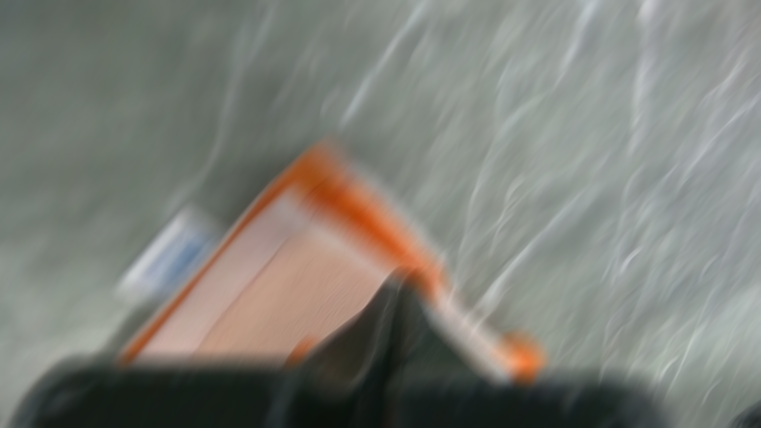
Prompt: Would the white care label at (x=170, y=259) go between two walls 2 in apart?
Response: yep

